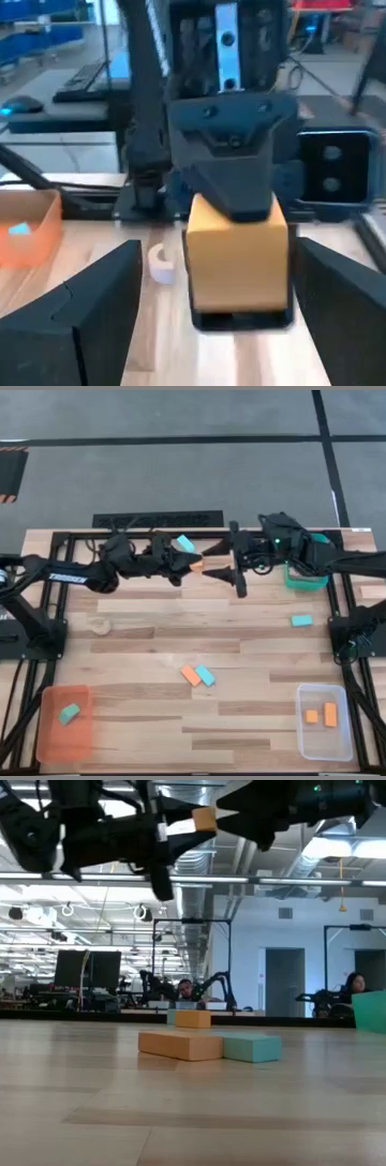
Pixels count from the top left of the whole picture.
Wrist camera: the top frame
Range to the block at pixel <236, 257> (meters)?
0.109 metres
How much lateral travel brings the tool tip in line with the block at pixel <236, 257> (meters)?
0.006 metres to the right
